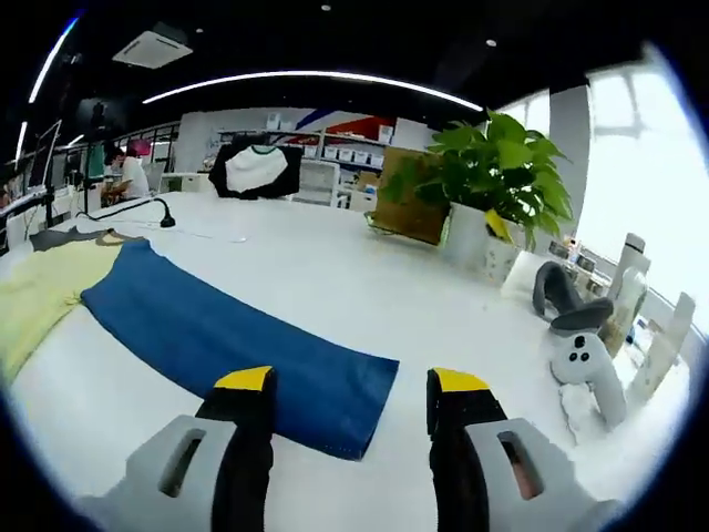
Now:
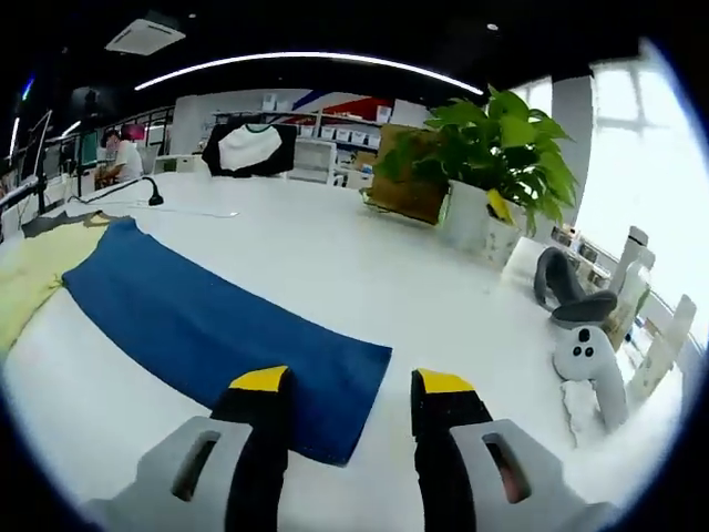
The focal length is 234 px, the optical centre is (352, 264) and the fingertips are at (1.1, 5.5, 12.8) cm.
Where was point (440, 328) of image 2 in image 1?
[442, 341]
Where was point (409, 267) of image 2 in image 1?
[412, 287]
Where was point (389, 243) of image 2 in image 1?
[393, 263]
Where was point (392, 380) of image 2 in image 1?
[399, 388]
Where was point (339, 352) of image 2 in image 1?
[351, 365]
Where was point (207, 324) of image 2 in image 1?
[229, 340]
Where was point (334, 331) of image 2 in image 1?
[345, 347]
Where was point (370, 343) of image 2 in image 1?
[380, 357]
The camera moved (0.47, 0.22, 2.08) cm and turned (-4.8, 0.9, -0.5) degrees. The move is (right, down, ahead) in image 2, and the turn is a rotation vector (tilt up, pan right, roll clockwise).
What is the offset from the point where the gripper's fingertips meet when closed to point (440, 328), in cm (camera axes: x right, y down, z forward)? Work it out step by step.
In image 1: (442, 341)
Lens distortion: small
Corrected for the turn = (442, 341) rotated by (4.8, -0.9, 0.5) degrees = (435, 320)
Parallax in y = 320 - 328 = -8 px, too small to triangulate
Estimated depth ≈ 19.2 cm
Right of the camera ≈ 7.8 cm
Down from the camera ≈ 5.7 cm
Offset = (right, down, depth) - fingertips = (7.8, 5.7, 19.2) - (1.1, 5.5, 12.8) = (6.7, 0.2, 6.4) cm
Would the fingertips close on that exact spot? no
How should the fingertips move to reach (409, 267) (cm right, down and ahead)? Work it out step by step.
In image 1: (412, 287)
Lens distortion: small
Corrected for the turn = (412, 287) rotated by (4.8, -0.9, 0.5) degrees = (408, 268)
Parallax in x = 408 - 409 = -1 px, too small to triangulate
Estimated depth ≈ 30.2 cm
Right of the camera = (x - centre x) * depth / focal length = (409 - 352) * 30.2 / 234 = 7.4 cm
Down from the camera = (y - centre y) * depth / focal length = (267 - 264) * 30.2 / 234 = 0.4 cm
Offset = (right, down, depth) - fingertips = (7.4, 0.4, 30.2) - (1.1, 5.5, 12.8) = (6.3, -5.1, 17.4) cm
Would the fingertips close on that exact spot? no
